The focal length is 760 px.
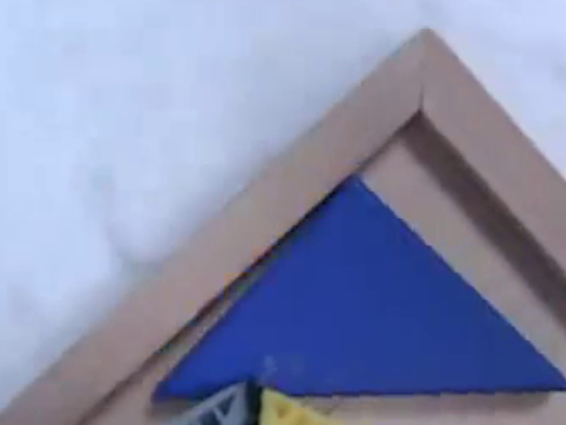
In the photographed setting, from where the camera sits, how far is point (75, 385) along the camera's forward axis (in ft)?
0.414

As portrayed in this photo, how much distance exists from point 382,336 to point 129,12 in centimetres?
6.9

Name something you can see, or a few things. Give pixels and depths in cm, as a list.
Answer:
- dark blue triangle (365,314): 12.6 cm

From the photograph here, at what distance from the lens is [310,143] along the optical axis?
5.04 inches

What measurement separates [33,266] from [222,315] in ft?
0.111

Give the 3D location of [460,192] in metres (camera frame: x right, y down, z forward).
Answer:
(0.030, -0.003, 0.129)

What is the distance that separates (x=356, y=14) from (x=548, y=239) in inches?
1.97

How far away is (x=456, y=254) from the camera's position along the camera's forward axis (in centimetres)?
13.0

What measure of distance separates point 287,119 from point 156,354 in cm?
4.6

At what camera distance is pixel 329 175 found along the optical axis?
5.03 inches

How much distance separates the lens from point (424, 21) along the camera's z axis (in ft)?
0.434

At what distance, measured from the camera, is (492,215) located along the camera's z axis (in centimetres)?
12.9

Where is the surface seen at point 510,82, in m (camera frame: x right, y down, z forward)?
(0.039, -0.022, 0.132)

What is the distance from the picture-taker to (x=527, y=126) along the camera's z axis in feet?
0.432

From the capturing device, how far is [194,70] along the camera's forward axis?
13.2 cm
